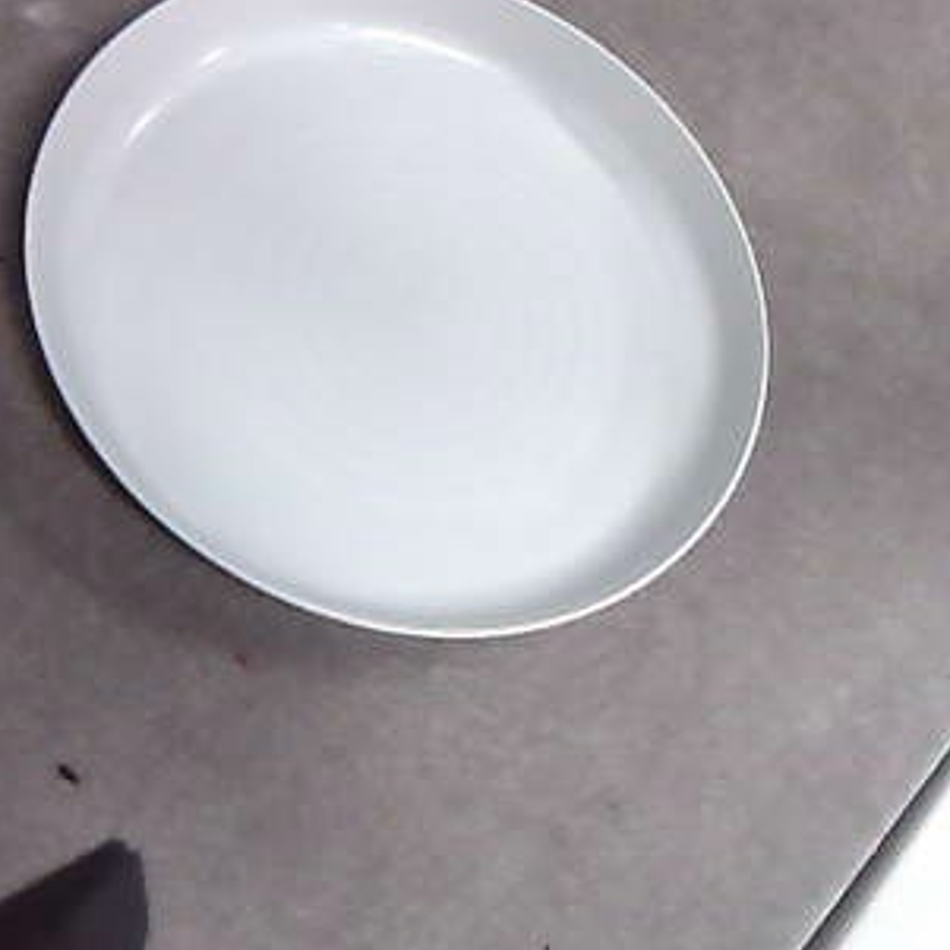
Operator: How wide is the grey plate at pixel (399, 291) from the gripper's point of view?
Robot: About 18.8 centimeters.
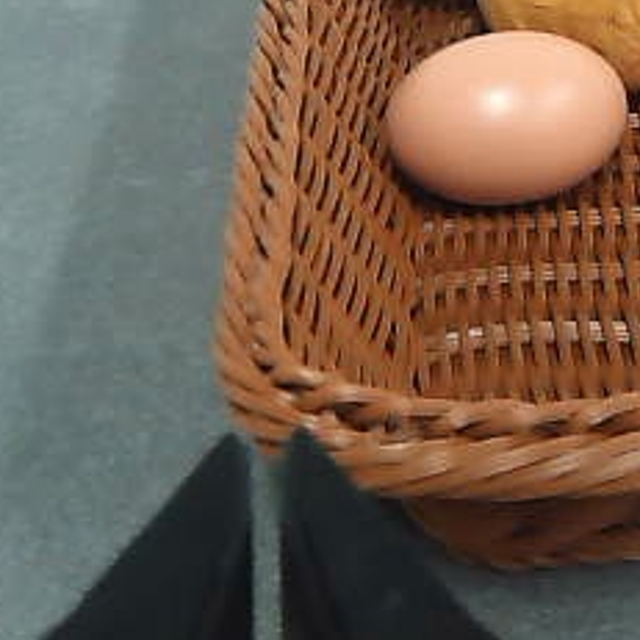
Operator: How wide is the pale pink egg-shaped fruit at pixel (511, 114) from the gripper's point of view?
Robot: About 6.0 centimeters.
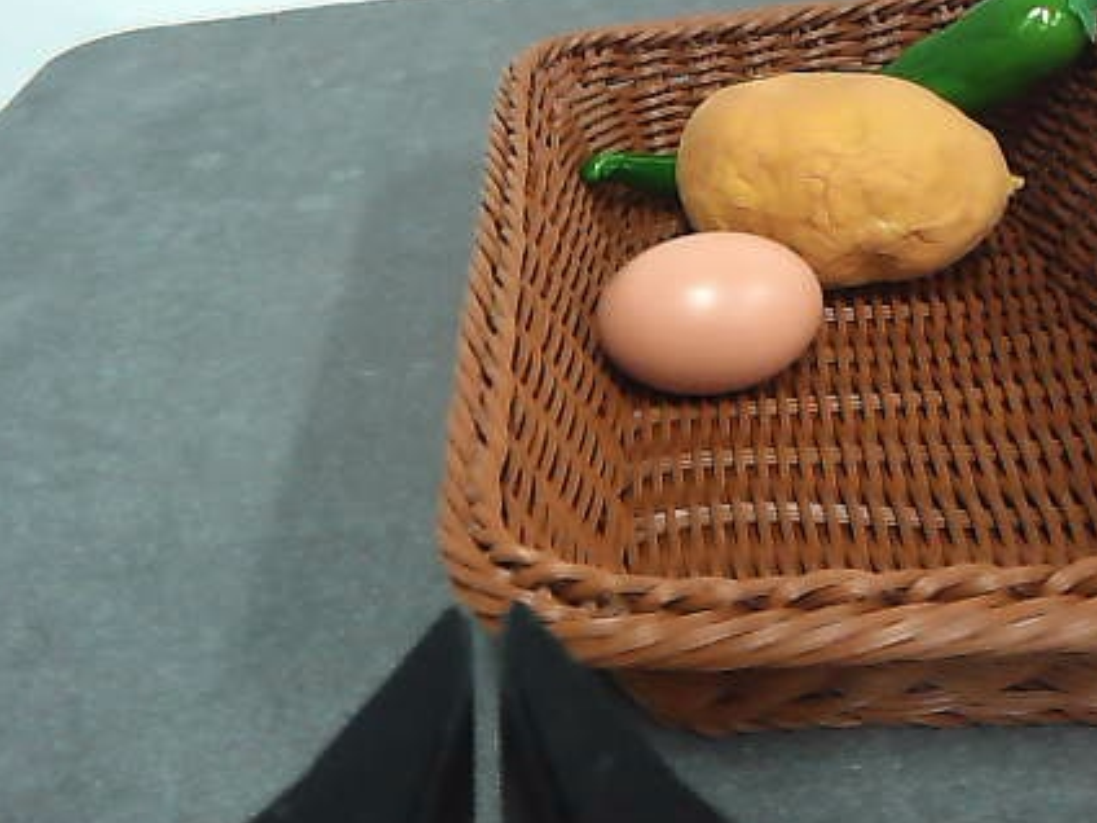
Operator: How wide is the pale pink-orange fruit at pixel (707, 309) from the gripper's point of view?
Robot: About 4.3 centimeters.
